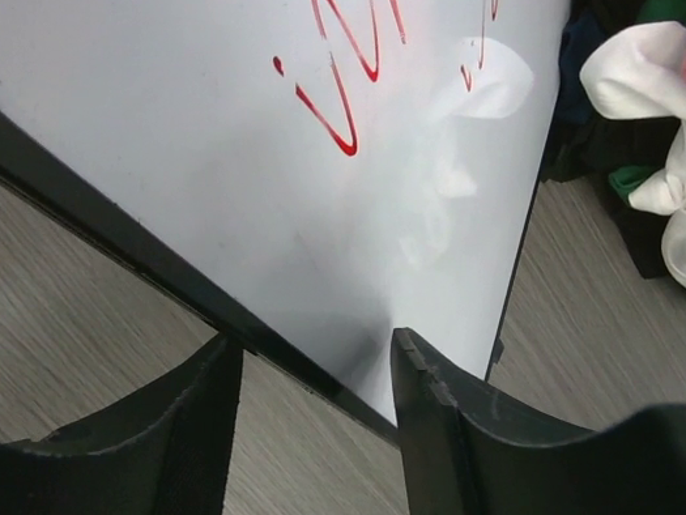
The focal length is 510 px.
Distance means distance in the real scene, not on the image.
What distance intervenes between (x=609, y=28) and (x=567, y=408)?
273mm

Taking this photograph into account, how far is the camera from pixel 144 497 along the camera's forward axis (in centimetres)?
6.2

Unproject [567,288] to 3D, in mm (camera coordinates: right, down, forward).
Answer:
(174, 24, 399)

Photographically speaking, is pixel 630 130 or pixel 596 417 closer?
pixel 630 130

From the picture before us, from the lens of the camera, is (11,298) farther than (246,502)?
No

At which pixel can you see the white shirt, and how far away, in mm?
(657, 93), 309 mm

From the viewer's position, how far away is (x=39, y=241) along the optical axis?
0.834 ft

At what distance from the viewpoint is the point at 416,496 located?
0.104 m

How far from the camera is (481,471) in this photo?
64mm

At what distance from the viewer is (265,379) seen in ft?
0.972

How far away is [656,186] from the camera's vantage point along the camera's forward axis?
1.155ft

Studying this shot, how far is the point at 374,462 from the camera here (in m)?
0.320

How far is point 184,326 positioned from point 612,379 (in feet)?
1.106

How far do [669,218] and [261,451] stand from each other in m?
0.344

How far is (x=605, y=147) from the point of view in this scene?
0.364 meters

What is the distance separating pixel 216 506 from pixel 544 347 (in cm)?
33.2

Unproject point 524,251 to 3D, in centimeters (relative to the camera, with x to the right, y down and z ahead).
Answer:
(13.5, -0.4, 38.4)

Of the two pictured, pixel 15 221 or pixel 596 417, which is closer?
pixel 15 221
